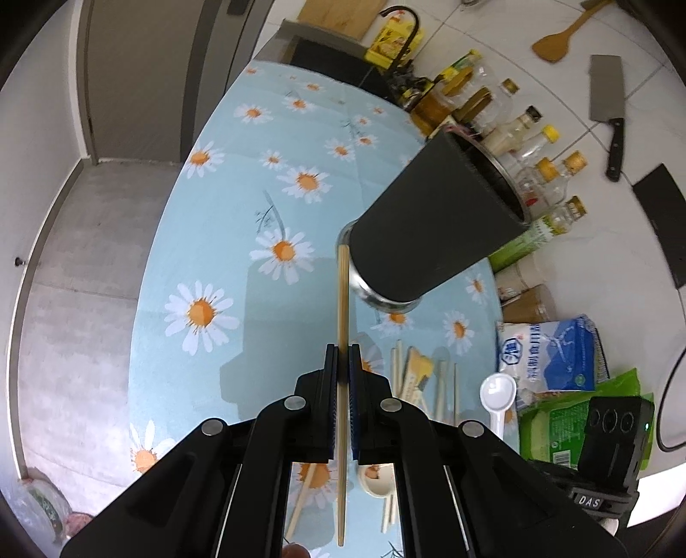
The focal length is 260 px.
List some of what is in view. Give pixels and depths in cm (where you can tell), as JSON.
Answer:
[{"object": "dark utensil holder", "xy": [433, 227], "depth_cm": 18.4}, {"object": "white plastic spoon", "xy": [497, 394]}, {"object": "cleaver", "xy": [608, 112]}, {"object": "wooden chopstick", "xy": [343, 295], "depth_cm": 14.4}, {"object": "salt bag", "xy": [553, 356], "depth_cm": 28.6}]

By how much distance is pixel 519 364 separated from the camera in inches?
12.20

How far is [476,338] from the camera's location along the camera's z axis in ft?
1.083

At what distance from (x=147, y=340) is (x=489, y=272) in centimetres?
47.1

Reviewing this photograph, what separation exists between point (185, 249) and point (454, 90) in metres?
0.621

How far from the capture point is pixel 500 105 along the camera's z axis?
0.372 metres

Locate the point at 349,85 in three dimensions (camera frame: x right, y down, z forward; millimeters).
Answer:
(10, -487, 503)

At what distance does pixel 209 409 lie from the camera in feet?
0.548

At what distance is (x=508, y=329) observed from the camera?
334mm

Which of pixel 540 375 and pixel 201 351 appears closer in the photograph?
pixel 201 351

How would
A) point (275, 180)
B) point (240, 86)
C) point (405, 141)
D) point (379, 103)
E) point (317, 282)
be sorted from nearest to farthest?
point (317, 282)
point (275, 180)
point (240, 86)
point (405, 141)
point (379, 103)

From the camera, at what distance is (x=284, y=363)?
21.0 cm

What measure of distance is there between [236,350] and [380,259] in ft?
0.481

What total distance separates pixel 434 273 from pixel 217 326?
190mm

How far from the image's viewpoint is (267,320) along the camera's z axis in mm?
218

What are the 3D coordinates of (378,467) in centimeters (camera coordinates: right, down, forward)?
(3.0, 16.1, 19.6)

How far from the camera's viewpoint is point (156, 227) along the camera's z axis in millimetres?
1009

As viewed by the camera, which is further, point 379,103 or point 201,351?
point 379,103
